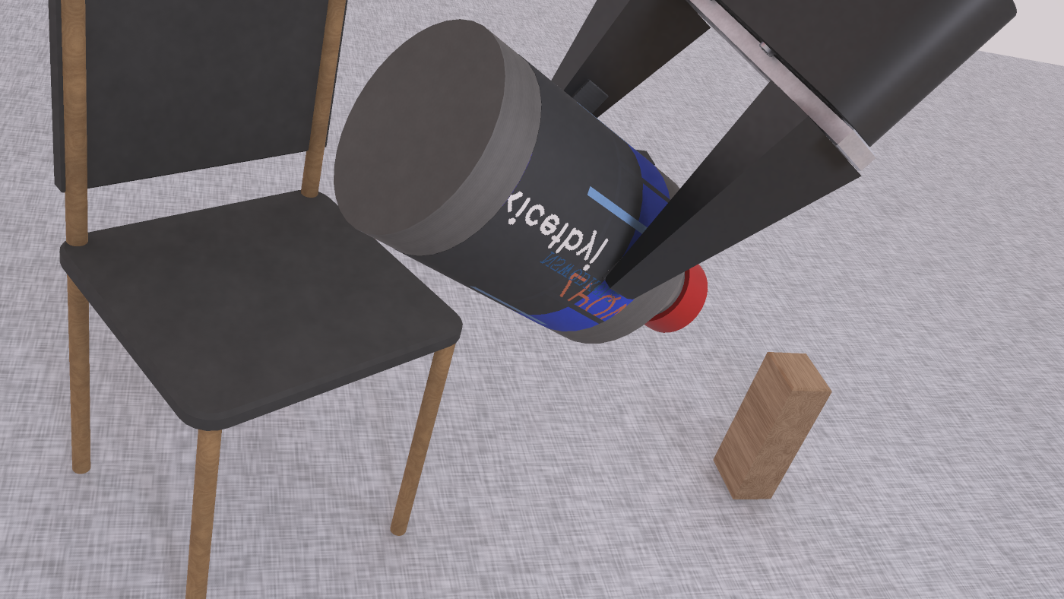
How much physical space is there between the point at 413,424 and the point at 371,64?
5.558 feet

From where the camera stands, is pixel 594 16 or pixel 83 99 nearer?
pixel 594 16

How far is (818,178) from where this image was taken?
26.7cm

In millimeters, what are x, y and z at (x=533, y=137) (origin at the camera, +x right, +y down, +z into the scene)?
(0, -42, 253)

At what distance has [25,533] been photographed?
149.4cm

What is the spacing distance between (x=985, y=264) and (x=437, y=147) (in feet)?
10.749

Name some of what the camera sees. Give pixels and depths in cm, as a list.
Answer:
- bottle (505, 185): 25.1 cm

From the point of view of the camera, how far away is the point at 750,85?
3987 millimetres

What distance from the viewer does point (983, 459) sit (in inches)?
89.93

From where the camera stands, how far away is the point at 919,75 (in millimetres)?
247

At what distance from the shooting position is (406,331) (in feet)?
4.534

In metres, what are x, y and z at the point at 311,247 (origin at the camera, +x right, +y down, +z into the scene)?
(-0.340, -0.080, 1.489)

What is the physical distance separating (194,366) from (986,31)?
1.124 metres

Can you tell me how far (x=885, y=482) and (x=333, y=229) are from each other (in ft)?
4.387

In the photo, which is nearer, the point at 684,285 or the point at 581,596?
the point at 684,285

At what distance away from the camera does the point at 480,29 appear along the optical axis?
261mm

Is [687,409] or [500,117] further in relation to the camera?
[687,409]

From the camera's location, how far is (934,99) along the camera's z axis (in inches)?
175.73
